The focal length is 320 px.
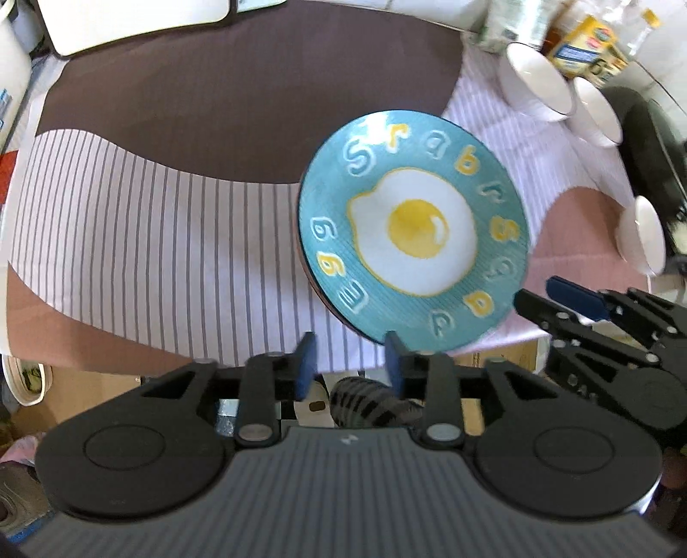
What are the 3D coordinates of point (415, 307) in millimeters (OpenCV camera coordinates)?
(56, 33, 248)

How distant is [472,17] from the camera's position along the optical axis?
33.9cm

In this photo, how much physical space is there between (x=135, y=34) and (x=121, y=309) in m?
0.327

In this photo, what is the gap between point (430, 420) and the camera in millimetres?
64

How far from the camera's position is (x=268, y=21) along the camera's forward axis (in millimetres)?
291

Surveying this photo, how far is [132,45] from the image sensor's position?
252mm

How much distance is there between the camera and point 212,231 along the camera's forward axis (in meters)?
0.249

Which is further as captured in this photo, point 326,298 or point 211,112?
point 211,112

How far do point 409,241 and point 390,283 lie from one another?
3.8 centimetres

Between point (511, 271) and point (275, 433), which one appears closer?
point (275, 433)

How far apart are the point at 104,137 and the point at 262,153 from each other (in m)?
0.176

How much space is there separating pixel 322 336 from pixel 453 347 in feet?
0.341

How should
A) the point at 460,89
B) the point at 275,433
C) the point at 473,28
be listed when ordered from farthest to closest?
the point at 473,28
the point at 460,89
the point at 275,433

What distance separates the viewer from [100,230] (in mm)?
227

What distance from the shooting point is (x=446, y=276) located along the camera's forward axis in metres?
0.258

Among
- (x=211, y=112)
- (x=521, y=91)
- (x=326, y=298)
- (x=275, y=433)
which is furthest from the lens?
(x=521, y=91)

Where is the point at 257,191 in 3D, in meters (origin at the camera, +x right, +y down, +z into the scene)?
(-0.075, -0.063, 0.261)

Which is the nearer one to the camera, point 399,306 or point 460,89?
point 399,306

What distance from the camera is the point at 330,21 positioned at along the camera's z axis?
0.308m

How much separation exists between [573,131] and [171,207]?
533 mm

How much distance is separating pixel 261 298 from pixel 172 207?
11.2cm

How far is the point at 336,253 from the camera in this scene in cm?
23.6

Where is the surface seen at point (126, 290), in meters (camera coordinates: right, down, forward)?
(-0.187, 0.021, 0.226)
